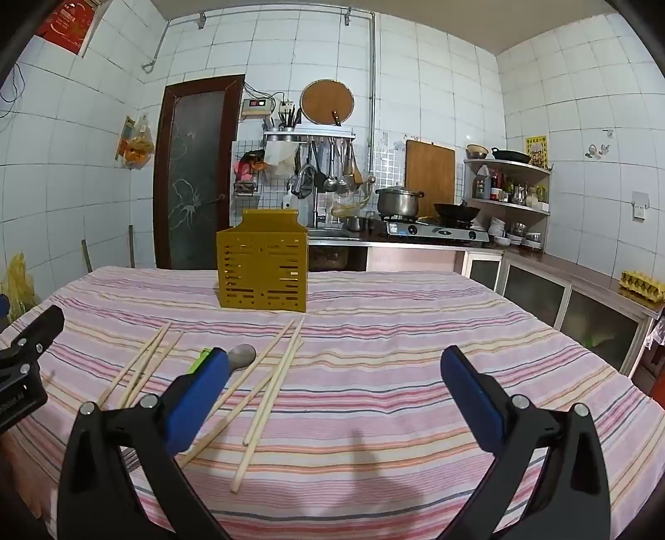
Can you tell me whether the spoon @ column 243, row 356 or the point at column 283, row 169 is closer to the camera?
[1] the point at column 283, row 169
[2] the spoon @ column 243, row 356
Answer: 2
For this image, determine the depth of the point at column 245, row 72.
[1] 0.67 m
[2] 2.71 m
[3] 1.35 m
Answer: 3
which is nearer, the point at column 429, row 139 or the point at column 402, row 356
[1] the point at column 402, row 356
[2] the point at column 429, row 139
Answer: 1
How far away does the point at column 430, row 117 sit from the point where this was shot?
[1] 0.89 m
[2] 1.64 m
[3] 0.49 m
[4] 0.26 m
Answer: 2
